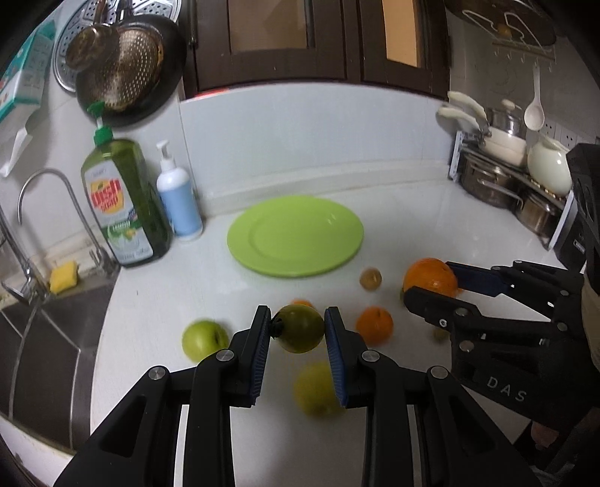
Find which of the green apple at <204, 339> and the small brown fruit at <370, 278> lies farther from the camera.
small brown fruit
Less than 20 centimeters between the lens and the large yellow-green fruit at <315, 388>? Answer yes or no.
Yes
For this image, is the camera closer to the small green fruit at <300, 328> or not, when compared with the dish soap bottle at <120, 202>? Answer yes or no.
Yes
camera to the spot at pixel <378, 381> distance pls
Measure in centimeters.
6.4
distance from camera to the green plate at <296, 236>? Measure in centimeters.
38.0
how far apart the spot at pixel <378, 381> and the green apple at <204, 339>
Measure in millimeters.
177
